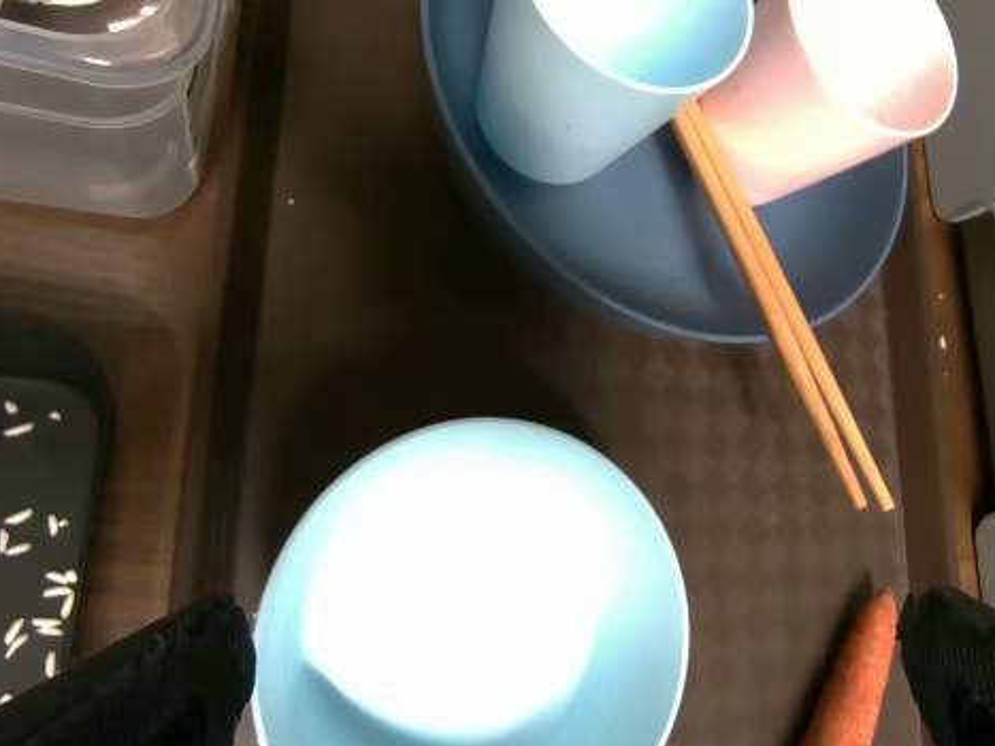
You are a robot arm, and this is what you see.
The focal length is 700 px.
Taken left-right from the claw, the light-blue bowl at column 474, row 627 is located 3.1cm left.
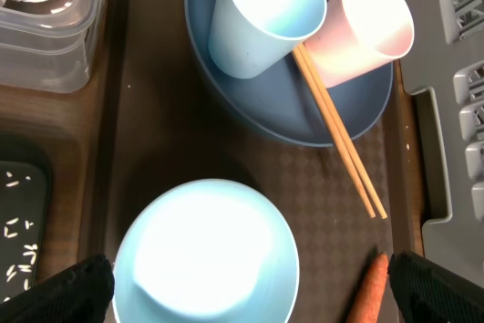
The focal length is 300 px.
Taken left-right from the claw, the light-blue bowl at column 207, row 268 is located 3.1cm left.
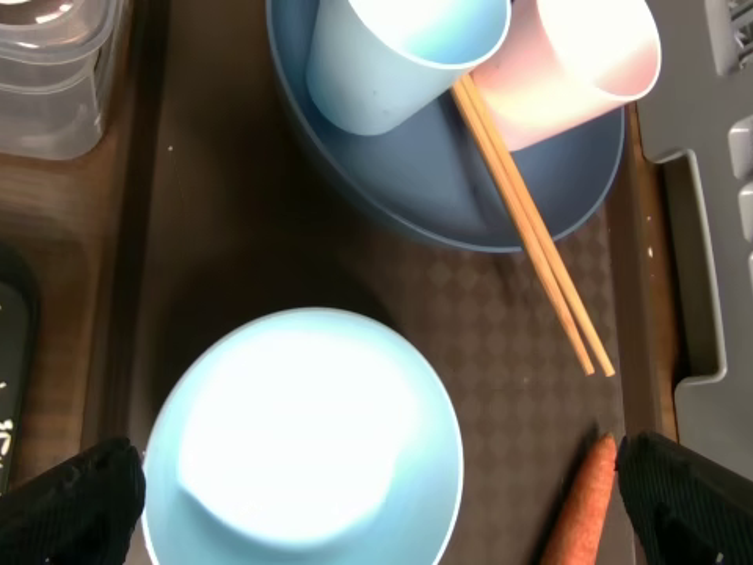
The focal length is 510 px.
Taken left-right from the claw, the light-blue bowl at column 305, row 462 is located 3.1cm left.
